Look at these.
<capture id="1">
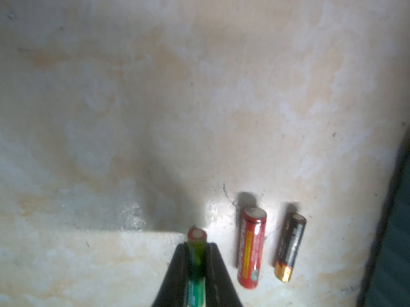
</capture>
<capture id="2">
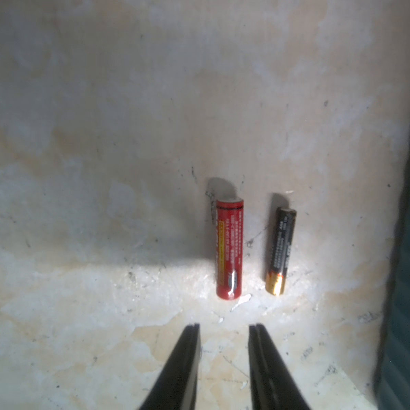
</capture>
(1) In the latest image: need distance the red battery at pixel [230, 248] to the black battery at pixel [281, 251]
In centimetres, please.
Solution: around 2.6 cm
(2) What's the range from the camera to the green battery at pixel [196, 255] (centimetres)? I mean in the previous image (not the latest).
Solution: around 8.2 cm
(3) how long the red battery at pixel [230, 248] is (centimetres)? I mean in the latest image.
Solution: around 4.6 cm
